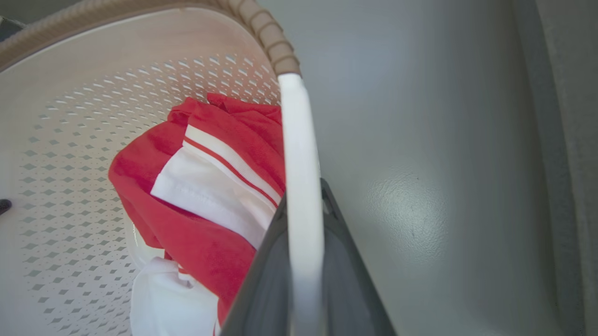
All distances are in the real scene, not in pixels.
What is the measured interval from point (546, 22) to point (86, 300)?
48.4cm

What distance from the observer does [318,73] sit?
242mm

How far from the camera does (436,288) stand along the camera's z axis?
211 mm

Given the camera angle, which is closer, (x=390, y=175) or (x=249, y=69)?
(x=249, y=69)

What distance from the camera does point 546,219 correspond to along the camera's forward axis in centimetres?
18.7

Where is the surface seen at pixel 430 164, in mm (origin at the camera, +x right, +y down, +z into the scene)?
(125, -3, 217)

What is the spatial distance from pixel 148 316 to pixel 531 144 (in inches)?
13.86

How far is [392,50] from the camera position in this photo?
0.743 ft

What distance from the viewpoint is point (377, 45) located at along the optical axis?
0.230 m

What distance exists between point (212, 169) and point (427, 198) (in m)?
0.195

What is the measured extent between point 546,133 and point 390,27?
17.2 centimetres

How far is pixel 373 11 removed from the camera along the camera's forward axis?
0.232 m

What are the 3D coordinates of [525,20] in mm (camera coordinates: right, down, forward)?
(208, -135, 197)

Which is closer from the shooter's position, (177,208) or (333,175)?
(177,208)

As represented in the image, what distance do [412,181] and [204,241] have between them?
0.190m

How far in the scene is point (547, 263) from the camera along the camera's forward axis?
0.185m

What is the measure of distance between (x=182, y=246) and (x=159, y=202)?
4.0cm

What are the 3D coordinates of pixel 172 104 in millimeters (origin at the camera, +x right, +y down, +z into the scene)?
(-115, -57, 205)

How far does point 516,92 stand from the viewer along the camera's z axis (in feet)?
0.656

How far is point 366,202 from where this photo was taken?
23.0 centimetres
